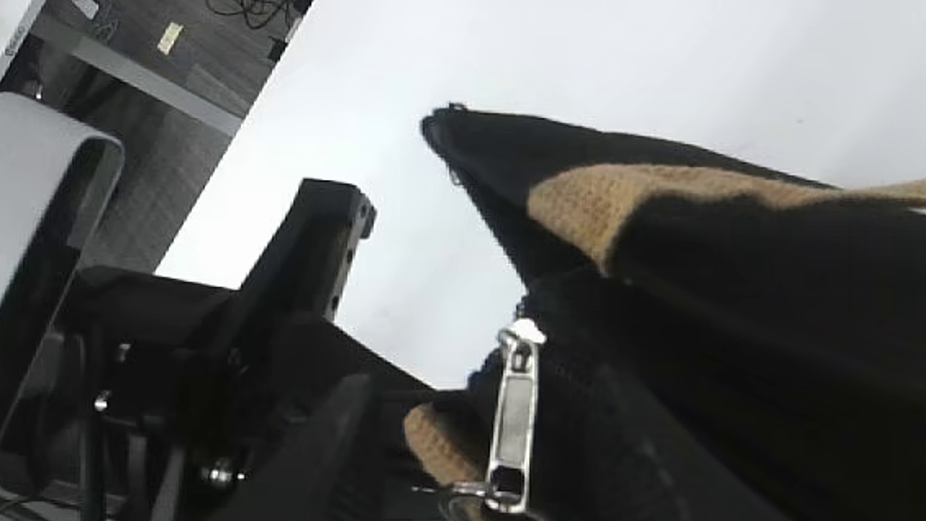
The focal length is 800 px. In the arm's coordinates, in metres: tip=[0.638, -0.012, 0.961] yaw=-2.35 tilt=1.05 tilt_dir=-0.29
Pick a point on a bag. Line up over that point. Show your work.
Bag: pixel (769, 392)
Going straight down, the gripper lands at: (565, 459)
Error right in the image ≈ 0.031 m
Error up in the image ≈ 0.010 m
Image right, in the arm's axes = (cos(yaw), sin(yaw)) = (cos(-2.35), sin(-2.35)) = (-0.703, -0.711)
Image up, in the arm's axes = (-sin(yaw), cos(yaw)) = (0.711, -0.703)
Move = error right * image right + error up * image up = 0.031 * (-0.703, -0.711) + 0.010 * (0.711, -0.703) = (-0.015, -0.029) m
Goal = tip + move = (0.638, -0.012) + (-0.015, -0.029) = (0.623, -0.041) m
Length of the move = sqrt((-0.015)^2 + (-0.029)^2) = 0.033 m
Lined up already (within 0.02 m)? 0.033 >= 0.02, so no
